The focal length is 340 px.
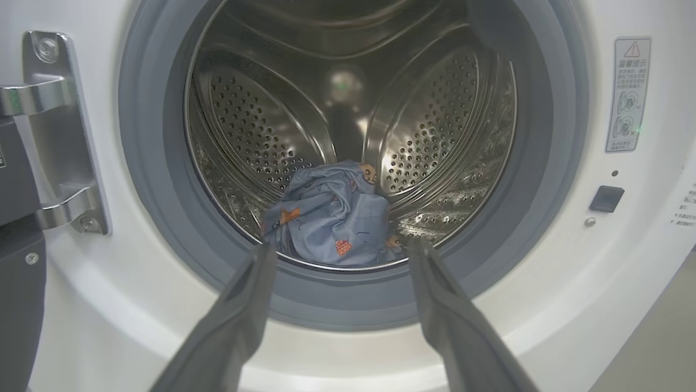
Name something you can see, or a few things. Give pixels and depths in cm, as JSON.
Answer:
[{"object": "metal hinge", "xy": [55, 135], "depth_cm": 21.8}, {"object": "steel drum", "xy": [337, 51], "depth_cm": 53.7}]

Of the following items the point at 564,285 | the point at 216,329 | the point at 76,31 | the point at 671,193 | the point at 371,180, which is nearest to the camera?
the point at 216,329

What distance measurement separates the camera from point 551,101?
235 millimetres

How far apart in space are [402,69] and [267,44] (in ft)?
0.702

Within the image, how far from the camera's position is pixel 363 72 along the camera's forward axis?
1.809 ft

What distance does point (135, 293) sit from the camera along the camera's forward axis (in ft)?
0.941

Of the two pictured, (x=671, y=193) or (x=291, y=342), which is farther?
(x=291, y=342)

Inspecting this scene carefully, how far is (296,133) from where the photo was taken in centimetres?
59.9

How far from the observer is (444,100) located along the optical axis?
1.902 ft

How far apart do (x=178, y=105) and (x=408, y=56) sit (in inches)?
15.56

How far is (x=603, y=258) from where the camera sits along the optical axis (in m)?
0.290

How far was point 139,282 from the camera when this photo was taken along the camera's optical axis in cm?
28.3

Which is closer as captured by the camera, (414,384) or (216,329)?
(216,329)

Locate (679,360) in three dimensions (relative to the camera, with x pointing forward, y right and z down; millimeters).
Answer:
(725, 772, 382)

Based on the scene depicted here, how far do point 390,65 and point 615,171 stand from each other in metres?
0.369

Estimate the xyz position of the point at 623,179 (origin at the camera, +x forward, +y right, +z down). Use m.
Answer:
(0.262, 0.219, -0.013)

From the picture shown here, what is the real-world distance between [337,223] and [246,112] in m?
0.305

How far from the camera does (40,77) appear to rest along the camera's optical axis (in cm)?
20.7
